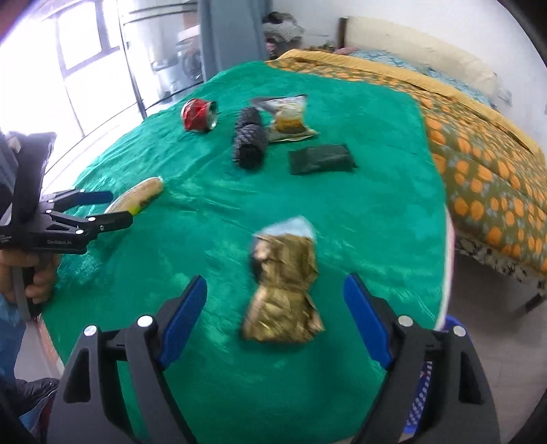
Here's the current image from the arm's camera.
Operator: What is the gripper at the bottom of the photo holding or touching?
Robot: Nothing, its fingers are open
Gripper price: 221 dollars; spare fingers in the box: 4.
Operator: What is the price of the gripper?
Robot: The gripper's price is 221 dollars.
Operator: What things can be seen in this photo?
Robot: A green table with several small packets and a red can on it, a bed with an orange patterned cover, black gripper fingers, and a person holding a black device at the left.
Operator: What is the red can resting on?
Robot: The green table
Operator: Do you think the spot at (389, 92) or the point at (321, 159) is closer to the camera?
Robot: point at (321, 159)
